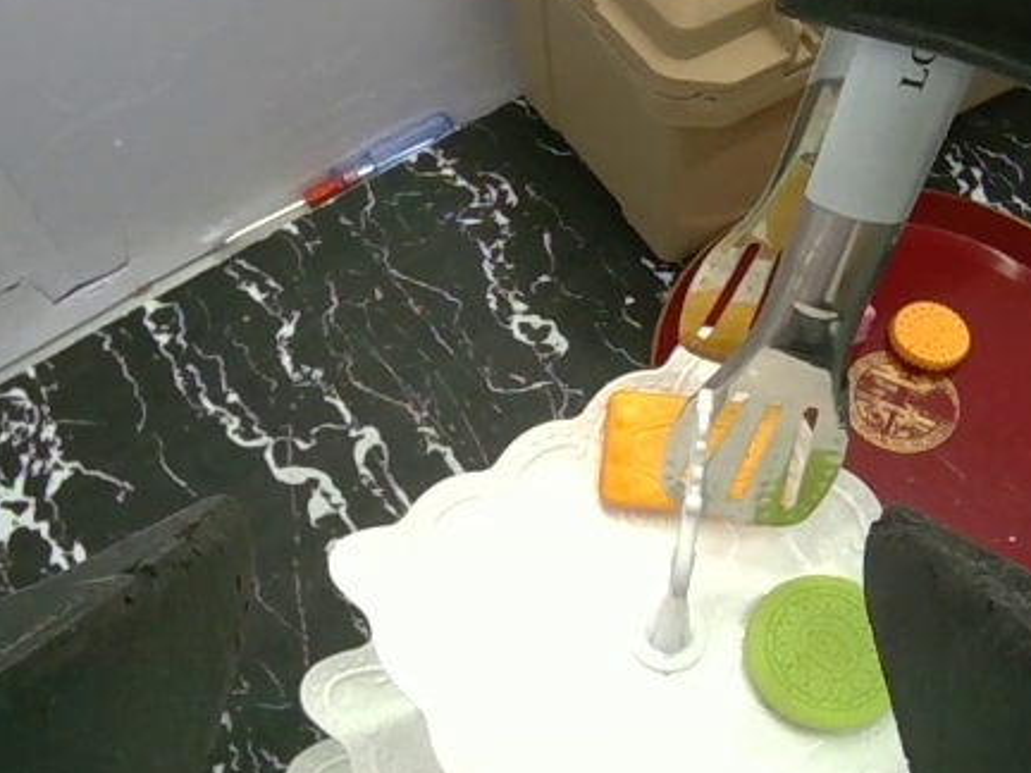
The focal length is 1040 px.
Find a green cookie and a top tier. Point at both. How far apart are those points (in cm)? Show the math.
Green cookie: pixel (819, 654), depth ≈ 28.5 cm
Top tier: pixel (533, 647), depth ≈ 29.1 cm
Difference in the image plane ≈ 7.9 cm
Depth difference = 29.1 - 28.5 = 0.6 cm
Straight-line distance = √(difference in the image plane² + depth difference²) = √(7.9² + 0.6²) = 7.9 cm
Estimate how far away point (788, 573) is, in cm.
30.1
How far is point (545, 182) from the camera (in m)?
0.723
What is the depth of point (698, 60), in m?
0.513
